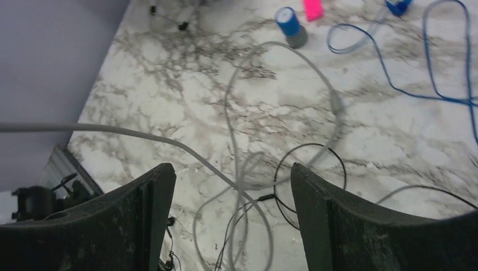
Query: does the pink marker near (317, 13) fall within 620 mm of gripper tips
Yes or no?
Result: yes
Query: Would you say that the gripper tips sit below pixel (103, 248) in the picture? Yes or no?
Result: no
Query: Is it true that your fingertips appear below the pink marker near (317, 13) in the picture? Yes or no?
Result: yes
